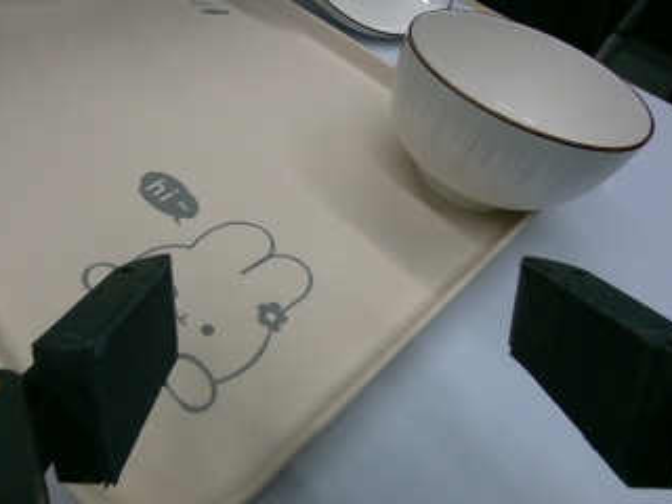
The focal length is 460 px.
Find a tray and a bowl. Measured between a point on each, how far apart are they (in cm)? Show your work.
Tray: pixel (95, 133), depth ≈ 21.6 cm
Bowl: pixel (475, 127), depth ≈ 18.0 cm
Gap in the image plane ≈ 16.7 cm
Depth gap = 21.6 - 18.0 = 3.6 cm
Distance = sqrt(gap in the image plane^2 + depth gap^2) = sqrt(16.7^2 + 3.6^2) = 17.1 cm
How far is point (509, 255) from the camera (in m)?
0.223
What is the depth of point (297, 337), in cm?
16.6
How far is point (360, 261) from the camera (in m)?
0.197
